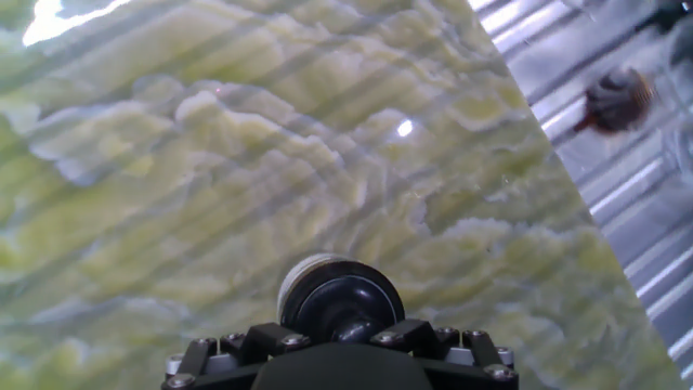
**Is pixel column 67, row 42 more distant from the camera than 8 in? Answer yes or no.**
Yes.

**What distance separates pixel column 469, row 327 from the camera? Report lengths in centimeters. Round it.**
Pixel column 469, row 327 sits about 38 cm away.

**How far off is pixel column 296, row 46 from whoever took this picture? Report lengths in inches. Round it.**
Roughly 14 in from the viewpoint.

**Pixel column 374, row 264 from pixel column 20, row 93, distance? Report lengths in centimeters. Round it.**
I'd say 27 cm.

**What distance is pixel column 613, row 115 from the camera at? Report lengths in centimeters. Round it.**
I'd say 42 cm.

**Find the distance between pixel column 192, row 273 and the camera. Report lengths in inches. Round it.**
Approximately 13 in.

